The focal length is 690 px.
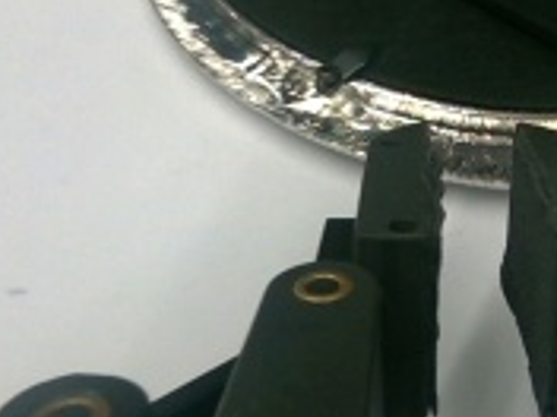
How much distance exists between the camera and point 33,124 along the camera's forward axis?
0.19 meters

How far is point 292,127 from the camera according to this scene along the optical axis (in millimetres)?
154

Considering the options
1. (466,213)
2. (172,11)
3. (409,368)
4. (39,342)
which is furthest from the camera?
(172,11)

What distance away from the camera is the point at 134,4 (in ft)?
0.66

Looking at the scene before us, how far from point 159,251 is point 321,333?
0.09 metres

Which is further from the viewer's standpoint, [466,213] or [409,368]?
[466,213]

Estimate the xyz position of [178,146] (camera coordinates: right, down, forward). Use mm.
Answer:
(-22, -14, 170)

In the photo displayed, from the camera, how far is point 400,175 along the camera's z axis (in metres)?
0.09

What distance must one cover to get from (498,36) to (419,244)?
8.6cm

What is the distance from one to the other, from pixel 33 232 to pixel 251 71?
2.41 inches

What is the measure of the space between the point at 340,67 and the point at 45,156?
0.08 m

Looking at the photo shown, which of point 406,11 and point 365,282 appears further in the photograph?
point 406,11

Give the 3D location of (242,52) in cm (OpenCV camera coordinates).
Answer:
(-0.8, -3.6, 16.5)

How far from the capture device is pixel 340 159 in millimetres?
154

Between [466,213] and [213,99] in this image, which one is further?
[213,99]

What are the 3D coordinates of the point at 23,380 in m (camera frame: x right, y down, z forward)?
(-0.049, 0.035, 0.151)

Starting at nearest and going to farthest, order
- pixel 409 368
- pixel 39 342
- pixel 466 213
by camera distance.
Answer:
pixel 409 368 → pixel 466 213 → pixel 39 342

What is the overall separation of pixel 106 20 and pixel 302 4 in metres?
0.06

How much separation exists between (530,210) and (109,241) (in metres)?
0.10

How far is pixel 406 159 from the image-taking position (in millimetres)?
94

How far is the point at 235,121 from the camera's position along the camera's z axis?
169 millimetres

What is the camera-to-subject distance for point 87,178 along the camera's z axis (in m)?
0.17

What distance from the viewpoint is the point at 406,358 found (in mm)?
82
